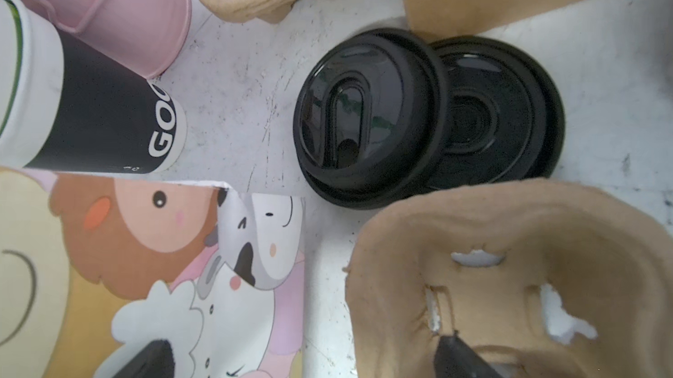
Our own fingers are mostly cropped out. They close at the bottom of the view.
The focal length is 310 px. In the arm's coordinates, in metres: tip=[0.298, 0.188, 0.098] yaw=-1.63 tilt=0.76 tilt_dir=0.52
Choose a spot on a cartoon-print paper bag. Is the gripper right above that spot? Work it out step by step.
Cartoon-print paper bag: at (36, 271)
Going straight down, the gripper lands at: (344, 323)
Offset right in the picture ≈ -0.036 m
Offset up in the picture ≈ 0.027 m
Picture right, in the arm's axes = (cos(yaw), sin(yaw)) = (cos(-1.63), sin(-1.63)) = (-0.059, -0.998)
Picture up, in the arm's axes = (-sin(yaw), cos(yaw)) = (0.998, -0.059)
Move = offset right · picture right + offset up · picture up = -0.036 · (-0.059, -0.998) + 0.027 · (0.998, -0.059) = (0.029, 0.034) m
Goal = tip + move = (0.298, 0.188) + (0.029, 0.034) = (0.327, 0.222) m
Distance to move = √(0.029² + 0.034²) = 0.045 m
Lined up (within 0.02 m)? 0.045 ≥ 0.02, so no
